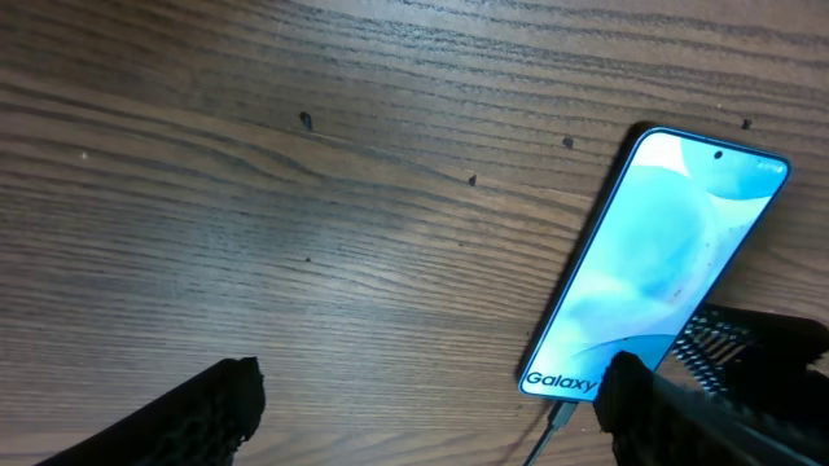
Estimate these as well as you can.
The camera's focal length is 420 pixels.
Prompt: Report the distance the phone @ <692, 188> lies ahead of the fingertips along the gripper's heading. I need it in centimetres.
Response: 11.0 centimetres

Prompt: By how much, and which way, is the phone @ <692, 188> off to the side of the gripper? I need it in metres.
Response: Right: 0.127 metres

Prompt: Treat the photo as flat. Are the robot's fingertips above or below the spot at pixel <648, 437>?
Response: Above

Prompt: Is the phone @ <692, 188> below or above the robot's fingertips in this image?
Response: Above

